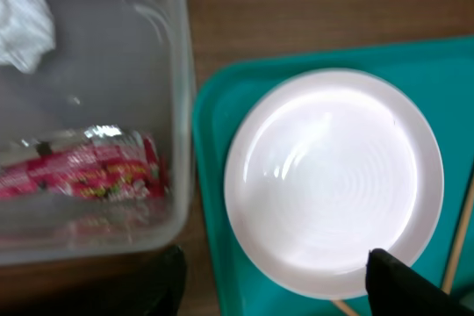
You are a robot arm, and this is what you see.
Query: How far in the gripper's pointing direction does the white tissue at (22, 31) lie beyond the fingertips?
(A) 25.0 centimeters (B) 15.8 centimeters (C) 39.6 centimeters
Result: (B) 15.8 centimeters
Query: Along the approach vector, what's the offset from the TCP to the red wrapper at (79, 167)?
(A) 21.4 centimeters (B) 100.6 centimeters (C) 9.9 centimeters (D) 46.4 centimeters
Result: (C) 9.9 centimeters
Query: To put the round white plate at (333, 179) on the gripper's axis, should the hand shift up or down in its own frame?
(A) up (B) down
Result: (B) down
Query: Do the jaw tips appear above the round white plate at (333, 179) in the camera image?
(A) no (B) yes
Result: (A) no
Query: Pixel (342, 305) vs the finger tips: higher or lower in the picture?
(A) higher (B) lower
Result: (B) lower
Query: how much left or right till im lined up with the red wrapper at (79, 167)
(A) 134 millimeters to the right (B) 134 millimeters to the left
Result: (B) 134 millimeters to the left
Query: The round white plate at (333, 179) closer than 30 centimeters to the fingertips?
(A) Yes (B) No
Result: (A) Yes
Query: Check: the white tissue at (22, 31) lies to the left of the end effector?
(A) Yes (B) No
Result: (A) Yes
